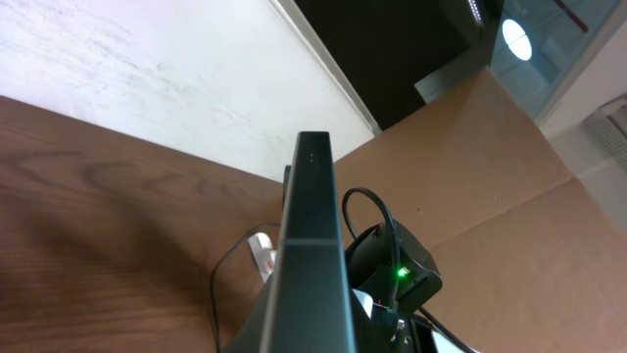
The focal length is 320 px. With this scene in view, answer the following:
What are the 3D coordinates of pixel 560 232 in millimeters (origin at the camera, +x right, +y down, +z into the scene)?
(647, 147, 832)

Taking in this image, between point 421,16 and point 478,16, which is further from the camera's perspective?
point 478,16

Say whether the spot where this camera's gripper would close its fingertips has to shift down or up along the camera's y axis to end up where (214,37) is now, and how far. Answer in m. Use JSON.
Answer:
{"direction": "up", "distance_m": 0.248}

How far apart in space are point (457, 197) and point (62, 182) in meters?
0.94

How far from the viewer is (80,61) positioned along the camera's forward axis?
0.42m

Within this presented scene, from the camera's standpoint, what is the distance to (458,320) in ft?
2.92

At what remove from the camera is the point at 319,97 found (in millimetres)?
761

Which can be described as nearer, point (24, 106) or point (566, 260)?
point (24, 106)

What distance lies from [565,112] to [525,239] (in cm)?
231.7

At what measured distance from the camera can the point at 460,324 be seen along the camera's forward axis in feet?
2.90

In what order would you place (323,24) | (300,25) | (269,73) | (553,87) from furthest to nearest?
(553,87) > (323,24) > (269,73) > (300,25)

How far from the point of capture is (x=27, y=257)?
35.1 centimetres

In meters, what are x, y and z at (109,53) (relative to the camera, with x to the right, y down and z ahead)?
(-0.284, -0.170, 0.434)

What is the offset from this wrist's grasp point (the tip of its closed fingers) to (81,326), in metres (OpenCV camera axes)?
(-0.268, 0.137, 0.267)

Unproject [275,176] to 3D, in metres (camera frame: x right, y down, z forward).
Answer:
(-0.134, -0.005, 1.066)

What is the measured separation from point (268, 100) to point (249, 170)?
311mm

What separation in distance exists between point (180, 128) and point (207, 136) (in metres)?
0.07

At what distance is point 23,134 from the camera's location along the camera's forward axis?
1.365 feet

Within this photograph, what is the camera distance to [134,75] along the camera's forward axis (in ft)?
1.58

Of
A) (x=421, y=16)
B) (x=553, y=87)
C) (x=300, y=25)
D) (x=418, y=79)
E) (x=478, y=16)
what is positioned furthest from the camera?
(x=553, y=87)

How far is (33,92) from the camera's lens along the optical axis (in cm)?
43.6

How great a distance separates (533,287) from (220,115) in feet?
2.94

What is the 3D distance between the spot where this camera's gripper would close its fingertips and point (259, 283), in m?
0.66

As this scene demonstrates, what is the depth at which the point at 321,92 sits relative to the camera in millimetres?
748

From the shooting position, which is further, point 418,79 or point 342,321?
point 418,79

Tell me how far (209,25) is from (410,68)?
684mm

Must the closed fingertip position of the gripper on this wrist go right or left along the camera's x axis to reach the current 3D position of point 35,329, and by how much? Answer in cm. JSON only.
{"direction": "left", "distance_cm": 28.8}
